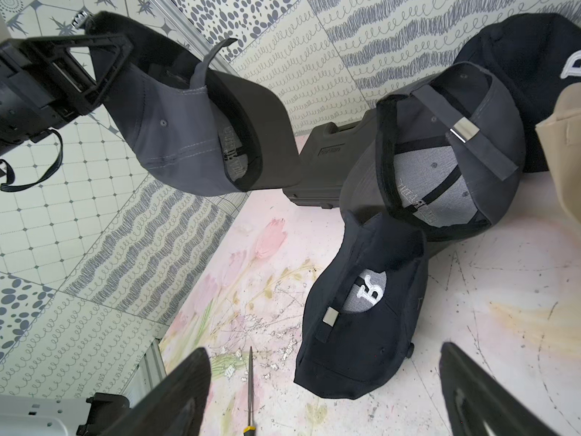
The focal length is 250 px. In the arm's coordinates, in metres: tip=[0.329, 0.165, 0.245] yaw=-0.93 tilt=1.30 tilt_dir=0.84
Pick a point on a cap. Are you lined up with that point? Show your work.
Cap: at (365, 298)
Going straight down, the gripper lands at: (465, 428)
Offset right in the image ~ -0.081 m
Offset up in the image ~ 0.140 m
Image right, in the arm's axes = (cos(yaw), sin(yaw)) = (cos(-0.93), sin(-0.93)) = (0.598, -0.802)
Image up, in the arm's axes = (-sin(yaw), cos(yaw)) = (0.802, 0.598)
Move = offset right * image right + offset up * image up = -0.081 * (0.598, -0.802) + 0.140 * (0.802, 0.598) = (0.064, 0.149) m
New position = tip + move = (0.329, 0.165) + (0.064, 0.149) = (0.393, 0.314) m
Distance to move = sqrt(0.064**2 + 0.149**2) = 0.162 m
Lined up (within 0.02 m)? 0.162 >= 0.02, so no
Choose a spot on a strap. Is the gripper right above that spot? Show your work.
Strap: at (463, 128)
Going straight down, the gripper lands at: (465, 428)
Offset right in the image ~ 0.104 m
Offset up in the image ~ 0.203 m
Image right, in the arm's axes = (cos(yaw), sin(yaw)) = (cos(-0.93), sin(-0.93)) = (0.598, -0.802)
Image up, in the arm's axes = (-sin(yaw), cos(yaw)) = (0.802, 0.598)
Move = offset right * image right + offset up * image up = 0.104 * (0.598, -0.802) + 0.203 * (0.802, 0.598) = (0.225, 0.038) m
New position = tip + move = (0.329, 0.165) + (0.225, 0.038) = (0.554, 0.203) m
Distance to move = sqrt(0.225**2 + 0.038**2) = 0.228 m
Lined up (within 0.02 m)? 0.228 >= 0.02, so no
